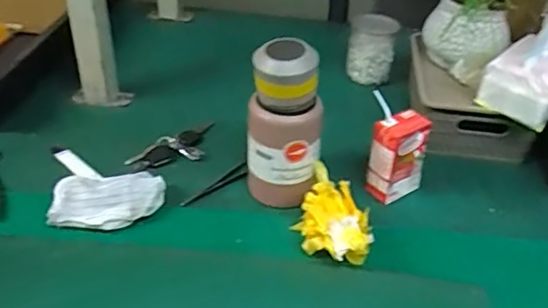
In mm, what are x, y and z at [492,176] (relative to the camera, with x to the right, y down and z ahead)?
(310, 32, 794)

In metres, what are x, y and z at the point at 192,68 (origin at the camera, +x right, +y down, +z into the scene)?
(-0.134, -0.143, 0.956)

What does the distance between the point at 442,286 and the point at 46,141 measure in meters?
0.547

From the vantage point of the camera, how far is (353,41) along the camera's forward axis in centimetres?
97.1

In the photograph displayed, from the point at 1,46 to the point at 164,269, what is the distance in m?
0.584

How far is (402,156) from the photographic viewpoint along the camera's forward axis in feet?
2.361

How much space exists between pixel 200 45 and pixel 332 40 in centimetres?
23.0

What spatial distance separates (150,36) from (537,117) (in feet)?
2.205

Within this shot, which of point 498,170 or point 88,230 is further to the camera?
point 498,170

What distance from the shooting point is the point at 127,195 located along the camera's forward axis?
27.05 inches

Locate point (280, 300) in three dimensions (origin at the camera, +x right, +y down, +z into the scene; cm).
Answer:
(0.7, 15.3, 60.3)

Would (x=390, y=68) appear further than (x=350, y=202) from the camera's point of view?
Yes

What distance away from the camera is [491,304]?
2.015 ft

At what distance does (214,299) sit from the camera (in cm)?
59.9

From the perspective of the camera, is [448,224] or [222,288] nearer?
[222,288]

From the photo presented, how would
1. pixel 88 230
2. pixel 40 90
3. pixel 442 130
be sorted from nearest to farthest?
1. pixel 88 230
2. pixel 442 130
3. pixel 40 90

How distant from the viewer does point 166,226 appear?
69.0 cm

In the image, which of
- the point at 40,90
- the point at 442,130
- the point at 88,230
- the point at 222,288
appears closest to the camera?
the point at 222,288

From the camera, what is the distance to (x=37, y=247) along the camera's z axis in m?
0.638

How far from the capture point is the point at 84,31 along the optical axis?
0.829 meters

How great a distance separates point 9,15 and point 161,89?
14.27 inches

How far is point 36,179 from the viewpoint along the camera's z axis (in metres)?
0.737

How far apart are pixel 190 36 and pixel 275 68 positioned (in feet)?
1.503
